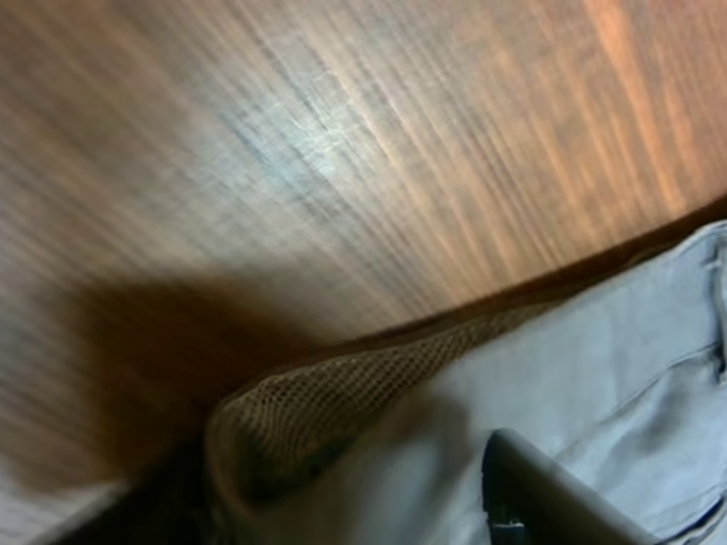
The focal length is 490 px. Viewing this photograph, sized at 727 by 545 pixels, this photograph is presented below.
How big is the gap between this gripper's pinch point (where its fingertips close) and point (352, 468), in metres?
0.007

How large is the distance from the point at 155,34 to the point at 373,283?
0.057 meters

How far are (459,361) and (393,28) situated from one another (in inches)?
2.68

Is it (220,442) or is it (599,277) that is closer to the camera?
(220,442)

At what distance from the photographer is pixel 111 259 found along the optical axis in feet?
0.256

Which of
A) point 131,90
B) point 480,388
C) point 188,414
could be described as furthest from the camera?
point 480,388

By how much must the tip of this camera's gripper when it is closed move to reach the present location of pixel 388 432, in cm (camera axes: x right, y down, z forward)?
(0.7, -0.1, 0.8)

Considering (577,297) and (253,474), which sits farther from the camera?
(577,297)

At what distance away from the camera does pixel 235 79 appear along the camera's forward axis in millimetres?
77

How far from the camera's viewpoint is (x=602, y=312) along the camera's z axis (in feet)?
0.410

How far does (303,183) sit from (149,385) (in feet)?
0.148

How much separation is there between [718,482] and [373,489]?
153mm

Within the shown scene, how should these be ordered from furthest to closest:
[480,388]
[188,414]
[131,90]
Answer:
1. [480,388]
2. [188,414]
3. [131,90]

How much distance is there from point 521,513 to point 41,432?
0.080 metres

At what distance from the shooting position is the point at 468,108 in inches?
3.75

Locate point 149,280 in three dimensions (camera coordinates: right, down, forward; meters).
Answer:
(-0.036, 0.001, 0.081)

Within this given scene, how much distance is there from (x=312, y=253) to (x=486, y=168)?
4.0 cm

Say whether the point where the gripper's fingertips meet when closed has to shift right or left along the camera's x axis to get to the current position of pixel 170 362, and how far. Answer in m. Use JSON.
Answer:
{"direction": "left", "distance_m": 0.033}

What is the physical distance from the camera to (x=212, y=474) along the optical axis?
0.287ft

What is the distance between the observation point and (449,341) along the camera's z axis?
10.7cm

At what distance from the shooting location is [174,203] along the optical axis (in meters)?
0.079

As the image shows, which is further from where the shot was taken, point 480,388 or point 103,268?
point 480,388

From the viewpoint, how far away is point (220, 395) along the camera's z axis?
93 mm

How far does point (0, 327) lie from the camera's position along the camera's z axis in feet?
0.245

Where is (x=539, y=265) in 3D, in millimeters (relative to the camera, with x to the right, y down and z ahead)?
(42, -2, 116)

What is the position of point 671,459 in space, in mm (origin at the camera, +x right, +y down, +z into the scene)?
(100, 61, 159)

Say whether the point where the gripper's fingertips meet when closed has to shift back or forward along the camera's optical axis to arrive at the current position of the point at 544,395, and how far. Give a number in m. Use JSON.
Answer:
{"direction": "forward", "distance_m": 0.029}
